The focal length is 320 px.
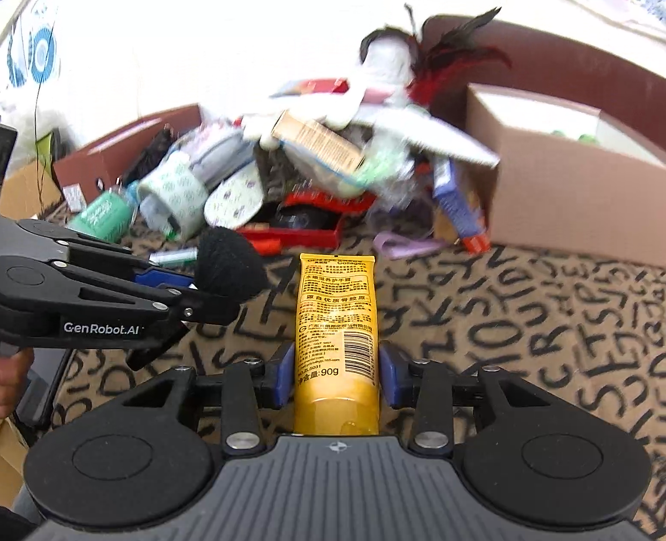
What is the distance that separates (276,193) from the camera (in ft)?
1.029

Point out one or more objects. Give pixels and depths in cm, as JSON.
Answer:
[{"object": "yellow cream tube", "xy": [336, 309], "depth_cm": 14.2}, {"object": "letter-patterned desk", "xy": [522, 318], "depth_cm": 21.1}]

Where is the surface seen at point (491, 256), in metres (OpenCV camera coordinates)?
(0.147, -0.013, 0.274)

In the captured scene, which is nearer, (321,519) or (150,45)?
(321,519)

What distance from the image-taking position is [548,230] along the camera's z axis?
25.7cm

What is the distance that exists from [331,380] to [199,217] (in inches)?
10.69

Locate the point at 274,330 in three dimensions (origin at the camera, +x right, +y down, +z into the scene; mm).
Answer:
(-42, 43, 227)

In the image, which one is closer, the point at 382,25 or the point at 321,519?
the point at 321,519

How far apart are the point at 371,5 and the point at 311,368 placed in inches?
22.05

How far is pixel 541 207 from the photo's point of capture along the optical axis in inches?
9.65

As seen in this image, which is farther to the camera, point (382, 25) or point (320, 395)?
point (382, 25)

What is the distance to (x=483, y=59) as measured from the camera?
348 mm

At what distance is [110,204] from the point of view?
33.1cm

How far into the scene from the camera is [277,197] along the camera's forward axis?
0.312m

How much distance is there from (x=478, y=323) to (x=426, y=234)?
11.6cm

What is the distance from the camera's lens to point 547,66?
1.183 ft

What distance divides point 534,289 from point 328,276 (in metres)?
0.187

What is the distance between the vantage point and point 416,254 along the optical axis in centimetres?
28.8
